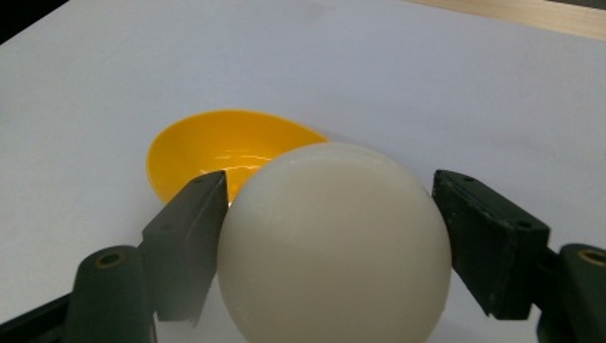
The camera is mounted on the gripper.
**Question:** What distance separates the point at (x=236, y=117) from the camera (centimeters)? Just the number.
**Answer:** 18.4

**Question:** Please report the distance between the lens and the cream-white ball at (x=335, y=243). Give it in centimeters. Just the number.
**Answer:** 7.1

